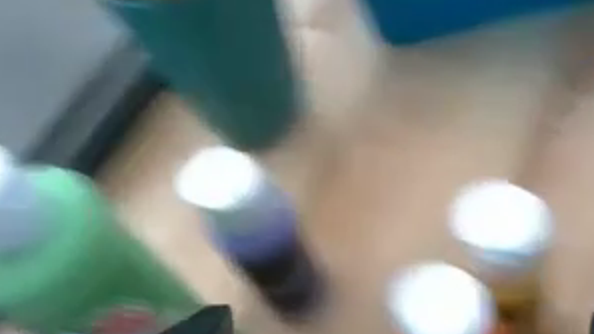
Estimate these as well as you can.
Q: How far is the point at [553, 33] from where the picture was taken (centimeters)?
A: 36.8 centimeters
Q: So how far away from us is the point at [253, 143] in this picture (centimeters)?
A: 37.2 centimeters
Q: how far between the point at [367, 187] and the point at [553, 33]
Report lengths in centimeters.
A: 14.3 centimeters
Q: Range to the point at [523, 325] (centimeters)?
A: 22.8 centimeters
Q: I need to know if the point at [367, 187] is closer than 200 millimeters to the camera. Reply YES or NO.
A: NO
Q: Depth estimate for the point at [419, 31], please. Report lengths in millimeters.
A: 384 millimeters
